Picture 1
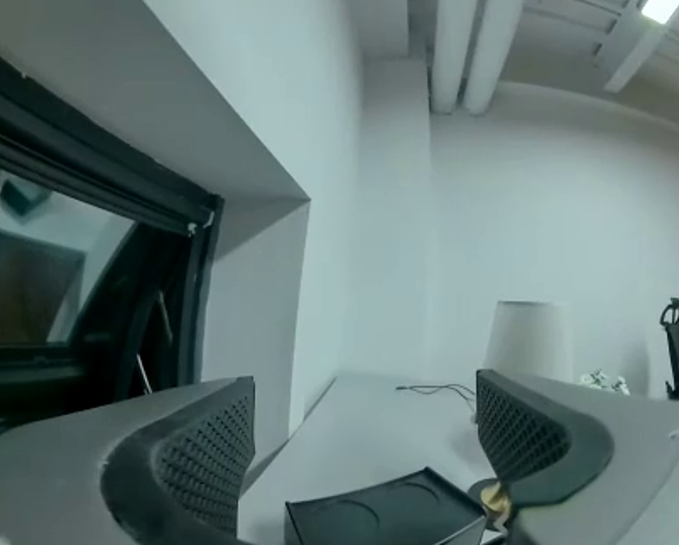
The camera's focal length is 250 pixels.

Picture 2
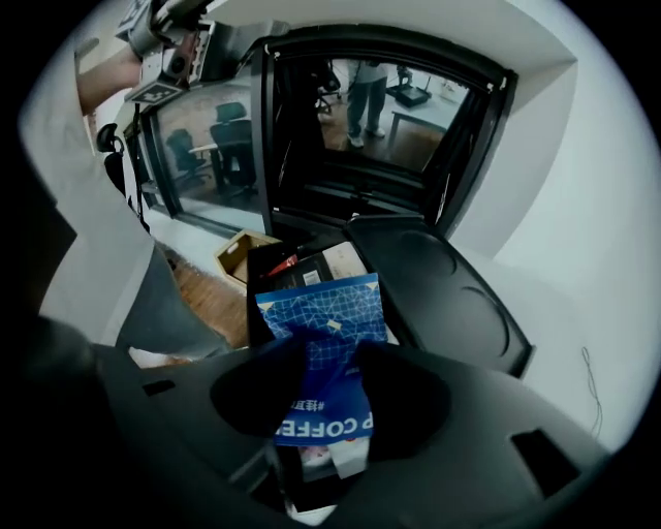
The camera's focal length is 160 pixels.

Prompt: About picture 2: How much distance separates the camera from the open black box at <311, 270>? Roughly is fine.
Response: About 0.19 m.

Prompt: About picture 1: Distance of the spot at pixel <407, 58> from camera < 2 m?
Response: Yes.

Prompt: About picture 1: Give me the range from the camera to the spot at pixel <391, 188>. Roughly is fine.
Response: About 1.19 m.

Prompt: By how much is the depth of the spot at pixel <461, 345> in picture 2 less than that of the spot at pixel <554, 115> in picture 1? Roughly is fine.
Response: 1.02 m.

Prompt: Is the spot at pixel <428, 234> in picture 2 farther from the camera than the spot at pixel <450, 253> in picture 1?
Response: No.

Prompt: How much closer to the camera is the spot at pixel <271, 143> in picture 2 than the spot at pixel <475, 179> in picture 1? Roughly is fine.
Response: 0.63 m.

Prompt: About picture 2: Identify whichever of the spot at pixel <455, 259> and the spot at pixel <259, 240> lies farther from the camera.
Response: The spot at pixel <259, 240>.

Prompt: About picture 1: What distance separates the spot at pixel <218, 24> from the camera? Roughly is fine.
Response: About 0.22 m.

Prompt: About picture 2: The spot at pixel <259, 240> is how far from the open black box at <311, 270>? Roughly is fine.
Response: About 0.85 m.

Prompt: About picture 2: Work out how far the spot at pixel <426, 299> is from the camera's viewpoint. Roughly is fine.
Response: About 0.13 m.

